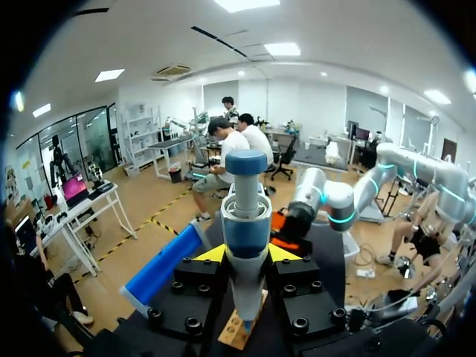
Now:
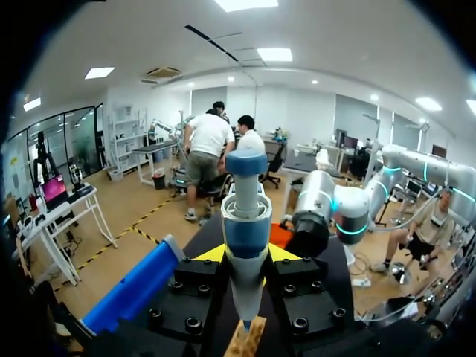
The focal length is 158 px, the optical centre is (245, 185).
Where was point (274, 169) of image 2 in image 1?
[287, 162]
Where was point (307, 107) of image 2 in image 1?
[318, 99]
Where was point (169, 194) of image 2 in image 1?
[185, 187]
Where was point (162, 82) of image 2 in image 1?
[173, 80]
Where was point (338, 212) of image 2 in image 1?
[327, 204]
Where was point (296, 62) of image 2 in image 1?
[304, 56]
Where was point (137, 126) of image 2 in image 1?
[151, 122]
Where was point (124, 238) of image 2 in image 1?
[143, 230]
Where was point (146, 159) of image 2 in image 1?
[162, 154]
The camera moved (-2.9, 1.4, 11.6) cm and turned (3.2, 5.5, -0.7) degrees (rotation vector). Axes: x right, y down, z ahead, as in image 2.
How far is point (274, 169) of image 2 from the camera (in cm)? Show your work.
Same point in image 1: (287, 162)
Lens distortion: small
With the camera's turn undone = (287, 162) rotated by (-3.2, -5.5, 0.7) degrees = (271, 172)
Parallax in x = 271 − 274 = -3 px, too small to triangulate
Depth ≈ 290.0 cm
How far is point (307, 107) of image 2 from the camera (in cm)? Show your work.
Same point in image 1: (318, 99)
Lens distortion: too large to triangulate
Depth ≈ 431.1 cm
